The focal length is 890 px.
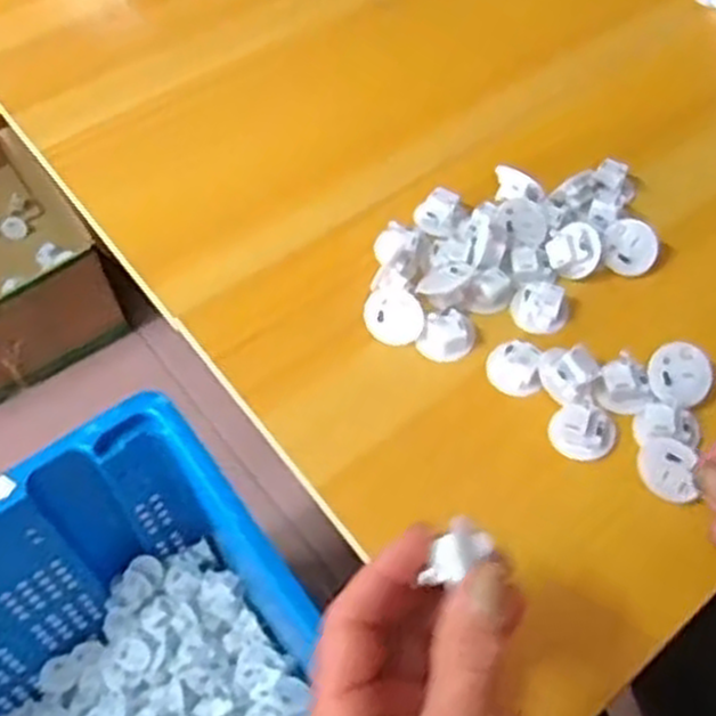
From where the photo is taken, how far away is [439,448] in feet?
1.53

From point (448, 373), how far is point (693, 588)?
161 millimetres

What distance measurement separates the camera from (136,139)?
61.4 centimetres

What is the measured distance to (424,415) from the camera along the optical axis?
1.551 feet

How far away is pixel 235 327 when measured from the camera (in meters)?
0.51

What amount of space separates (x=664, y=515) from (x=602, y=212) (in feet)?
0.63

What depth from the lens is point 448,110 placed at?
0.62 m

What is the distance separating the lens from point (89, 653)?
3.002 ft

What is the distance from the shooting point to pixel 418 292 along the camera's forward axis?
0.50 meters

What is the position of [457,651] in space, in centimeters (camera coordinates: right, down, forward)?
(3.6, 9.9, 32.0)

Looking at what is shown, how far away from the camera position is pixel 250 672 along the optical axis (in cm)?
82.1

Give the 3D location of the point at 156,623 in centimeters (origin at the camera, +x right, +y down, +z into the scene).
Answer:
(-17.7, 23.4, 87.1)

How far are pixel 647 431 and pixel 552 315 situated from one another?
8.5cm

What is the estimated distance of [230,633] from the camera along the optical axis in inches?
33.55

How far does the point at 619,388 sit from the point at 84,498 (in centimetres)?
51.3

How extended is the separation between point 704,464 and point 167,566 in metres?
0.63

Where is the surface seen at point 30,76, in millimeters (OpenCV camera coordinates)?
(-252, -220, 699)

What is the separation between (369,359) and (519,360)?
82 millimetres
